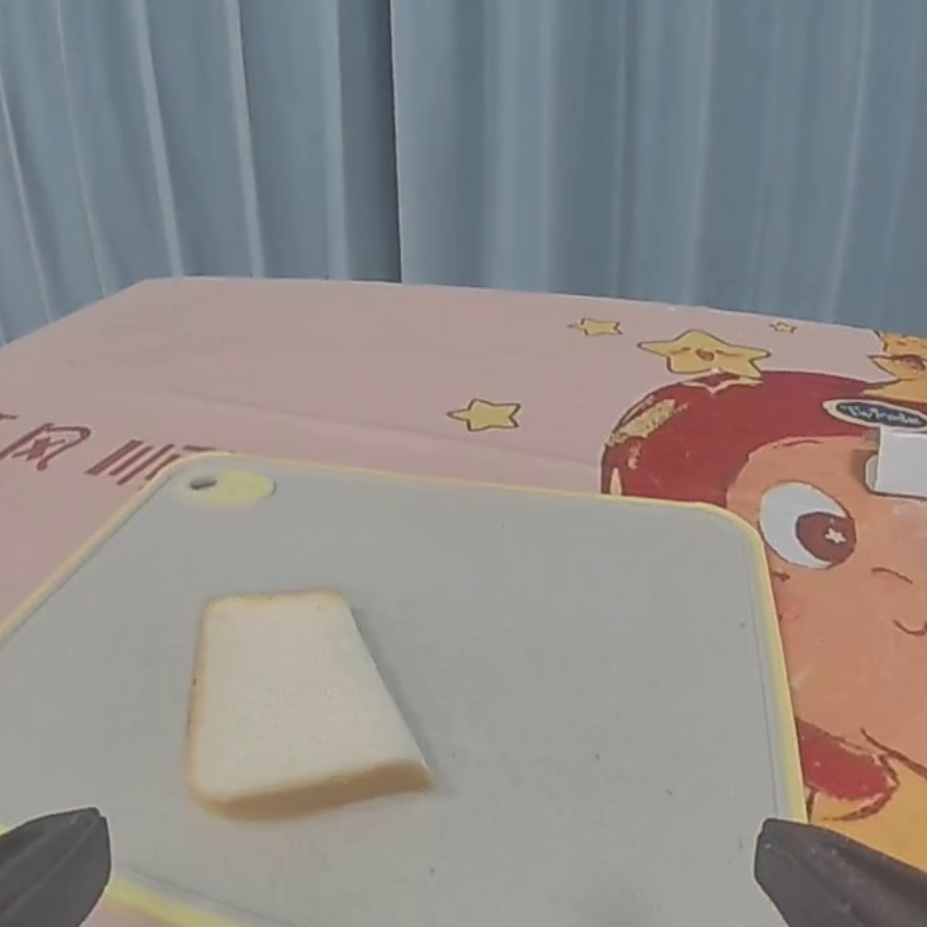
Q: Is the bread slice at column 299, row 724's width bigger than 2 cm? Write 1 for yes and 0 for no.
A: 1
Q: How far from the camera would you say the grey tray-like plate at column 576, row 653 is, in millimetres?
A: Approximately 204 mm
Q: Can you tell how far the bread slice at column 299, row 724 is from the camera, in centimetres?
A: Approximately 17.2 cm
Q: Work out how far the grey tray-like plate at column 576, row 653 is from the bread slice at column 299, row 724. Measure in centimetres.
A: Approximately 8.4 cm
